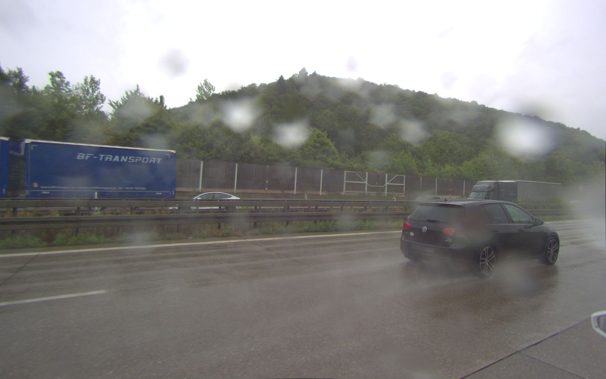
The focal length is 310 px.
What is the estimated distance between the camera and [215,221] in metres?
11.3

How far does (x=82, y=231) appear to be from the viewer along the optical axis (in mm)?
8449

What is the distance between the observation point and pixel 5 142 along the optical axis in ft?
55.5

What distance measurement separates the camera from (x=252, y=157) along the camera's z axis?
37673 millimetres

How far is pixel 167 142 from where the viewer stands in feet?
112

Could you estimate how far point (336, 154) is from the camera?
46854mm

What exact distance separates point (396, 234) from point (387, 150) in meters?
48.9

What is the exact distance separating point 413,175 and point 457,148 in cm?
2640

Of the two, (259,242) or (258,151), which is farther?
(258,151)

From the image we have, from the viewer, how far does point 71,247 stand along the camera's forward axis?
7.41 meters

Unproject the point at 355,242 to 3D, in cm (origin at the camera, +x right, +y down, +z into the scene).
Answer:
(90, 87, 552)

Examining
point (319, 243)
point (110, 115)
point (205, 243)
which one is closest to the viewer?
point (205, 243)

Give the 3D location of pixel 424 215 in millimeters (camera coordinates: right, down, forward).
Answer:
(1873, 352, 4869)

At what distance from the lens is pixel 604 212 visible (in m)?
27.4

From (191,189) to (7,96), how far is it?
22889mm

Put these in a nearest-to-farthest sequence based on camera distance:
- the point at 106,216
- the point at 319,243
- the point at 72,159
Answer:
1. the point at 106,216
2. the point at 319,243
3. the point at 72,159

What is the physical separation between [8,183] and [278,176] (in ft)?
85.2

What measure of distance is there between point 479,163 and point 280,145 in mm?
44011

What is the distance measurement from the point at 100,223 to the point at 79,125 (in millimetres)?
29919

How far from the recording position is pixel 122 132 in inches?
1274

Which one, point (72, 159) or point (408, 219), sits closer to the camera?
point (408, 219)

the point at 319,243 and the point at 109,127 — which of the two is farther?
the point at 109,127

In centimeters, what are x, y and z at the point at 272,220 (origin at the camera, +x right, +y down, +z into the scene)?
(-135, 111, 1263)
